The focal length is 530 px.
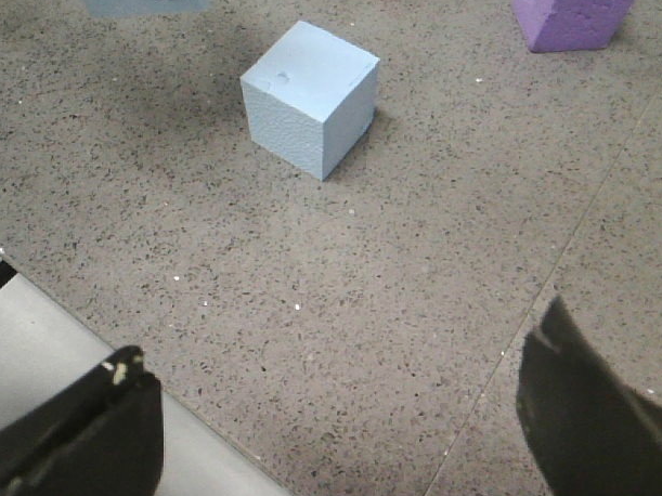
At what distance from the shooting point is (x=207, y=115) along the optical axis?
1.217ft

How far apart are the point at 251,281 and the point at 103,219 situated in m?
0.103

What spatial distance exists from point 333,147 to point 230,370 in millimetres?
146

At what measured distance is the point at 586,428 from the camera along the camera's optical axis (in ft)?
0.294

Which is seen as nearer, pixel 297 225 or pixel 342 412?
pixel 342 412

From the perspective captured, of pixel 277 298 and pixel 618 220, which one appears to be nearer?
pixel 277 298

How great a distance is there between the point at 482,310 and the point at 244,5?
0.299 metres

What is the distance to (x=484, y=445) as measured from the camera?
0.278 m

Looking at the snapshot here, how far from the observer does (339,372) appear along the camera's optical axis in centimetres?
29.2

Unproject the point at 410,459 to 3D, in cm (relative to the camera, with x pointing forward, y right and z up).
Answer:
(27.4, 4.0, -10.6)

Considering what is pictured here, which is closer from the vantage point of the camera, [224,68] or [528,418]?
[528,418]

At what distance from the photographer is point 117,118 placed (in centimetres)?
36.7

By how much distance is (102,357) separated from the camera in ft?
0.959

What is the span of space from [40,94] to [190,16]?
0.126 m

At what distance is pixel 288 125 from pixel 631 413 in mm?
267

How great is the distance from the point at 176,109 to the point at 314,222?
133mm

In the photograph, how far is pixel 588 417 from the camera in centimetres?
8.9

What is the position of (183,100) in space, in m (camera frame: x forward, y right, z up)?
(0.377, -0.105, 0.105)

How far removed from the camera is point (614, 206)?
1.136ft

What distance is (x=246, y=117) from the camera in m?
0.371

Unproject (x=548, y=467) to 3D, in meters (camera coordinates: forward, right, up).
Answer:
(0.104, 0.041, -0.042)

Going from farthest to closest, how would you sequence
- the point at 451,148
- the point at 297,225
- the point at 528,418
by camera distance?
the point at 451,148 → the point at 297,225 → the point at 528,418

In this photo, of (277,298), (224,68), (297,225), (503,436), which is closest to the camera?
(503,436)
